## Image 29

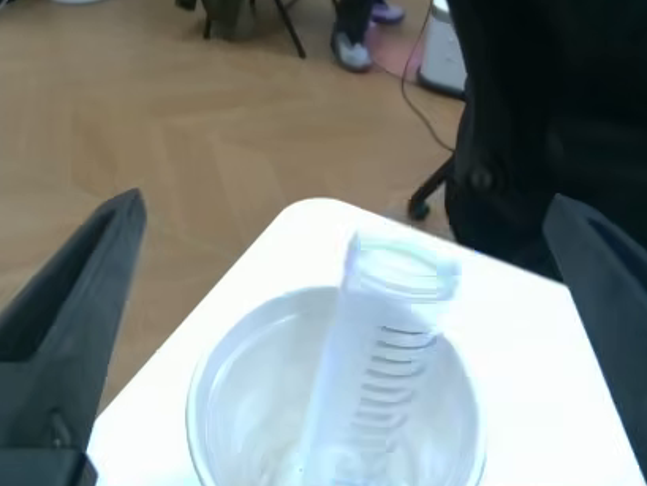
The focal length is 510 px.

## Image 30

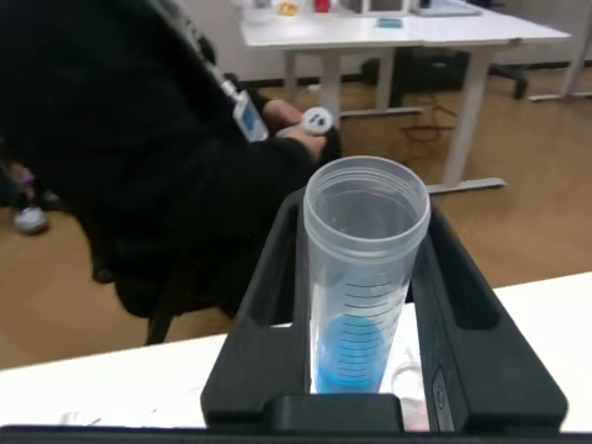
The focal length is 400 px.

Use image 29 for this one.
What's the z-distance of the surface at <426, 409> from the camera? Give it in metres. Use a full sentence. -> The camera's distance to the surface at <426, 409> comes out to 0.14 m.
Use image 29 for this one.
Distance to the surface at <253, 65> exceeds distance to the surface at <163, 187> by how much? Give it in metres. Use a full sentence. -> The surface at <253, 65> sits deeper in the scene than the surface at <163, 187>, by 0.48 m.
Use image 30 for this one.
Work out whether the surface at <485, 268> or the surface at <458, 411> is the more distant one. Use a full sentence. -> As for the surface at <485, 268> and the surface at <458, 411>, the farther away is the surface at <485, 268>.
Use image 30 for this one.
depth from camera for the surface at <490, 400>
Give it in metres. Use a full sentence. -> From where the picture was taken, the surface at <490, 400> is about 0.07 m away.
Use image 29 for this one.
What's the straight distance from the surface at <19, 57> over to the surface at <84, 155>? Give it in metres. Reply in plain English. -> Straight-line distance, the surface at <19, 57> to the surface at <84, 155>: 0.75 m.
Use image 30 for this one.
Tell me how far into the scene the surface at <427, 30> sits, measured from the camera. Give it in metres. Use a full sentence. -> In camera coordinates, the surface at <427, 30> has a depth of 1.43 m.
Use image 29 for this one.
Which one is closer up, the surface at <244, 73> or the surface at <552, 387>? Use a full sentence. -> From the camera's viewpoint, the closer of the surface at <244, 73> and the surface at <552, 387> is the surface at <552, 387>.
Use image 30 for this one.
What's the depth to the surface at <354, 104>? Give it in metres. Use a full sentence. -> The camera sees the surface at <354, 104> at a depth of 2.76 m.
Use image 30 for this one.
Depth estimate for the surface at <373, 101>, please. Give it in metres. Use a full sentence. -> The distance from the camera to the surface at <373, 101> is 2.80 m.
